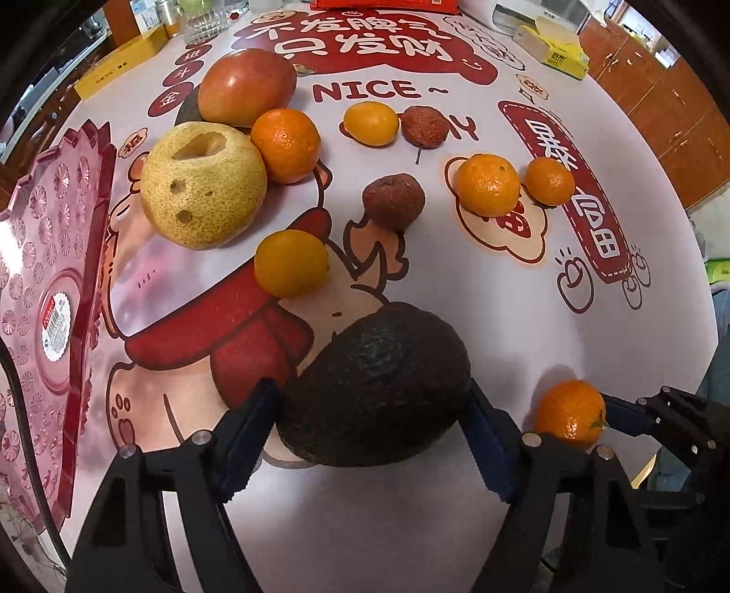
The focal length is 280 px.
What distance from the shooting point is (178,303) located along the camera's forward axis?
5.26 inches

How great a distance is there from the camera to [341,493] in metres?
0.119

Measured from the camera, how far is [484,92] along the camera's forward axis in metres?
0.206

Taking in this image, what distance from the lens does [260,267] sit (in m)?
0.118

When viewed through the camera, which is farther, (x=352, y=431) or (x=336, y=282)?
(x=336, y=282)

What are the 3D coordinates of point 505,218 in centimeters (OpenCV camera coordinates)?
(9.6, -6.1, 16.5)

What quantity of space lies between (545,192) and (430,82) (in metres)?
0.158

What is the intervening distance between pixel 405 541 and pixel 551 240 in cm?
21.7

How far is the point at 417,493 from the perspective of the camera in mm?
122

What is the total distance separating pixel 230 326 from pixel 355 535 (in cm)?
13.0

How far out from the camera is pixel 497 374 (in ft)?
0.459

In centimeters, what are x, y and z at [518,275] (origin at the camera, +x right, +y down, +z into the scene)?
(9.6, -2.1, 15.5)

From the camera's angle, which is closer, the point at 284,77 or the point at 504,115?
the point at 284,77

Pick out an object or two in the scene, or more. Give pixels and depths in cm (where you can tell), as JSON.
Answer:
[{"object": "red-orange mango", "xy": [246, 86], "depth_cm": 12.0}, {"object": "glass", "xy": [203, 20]}, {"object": "yellow box", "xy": [554, 49]}, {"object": "yellow packet", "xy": [121, 62]}, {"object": "pitted yellow pear", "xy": [203, 184], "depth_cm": 9.4}, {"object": "dark avocado", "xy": [374, 388], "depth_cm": 8.6}]

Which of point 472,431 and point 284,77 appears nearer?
point 472,431

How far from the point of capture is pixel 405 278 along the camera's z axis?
148 millimetres

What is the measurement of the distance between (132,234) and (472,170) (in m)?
0.224

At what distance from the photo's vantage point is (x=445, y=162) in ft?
0.562
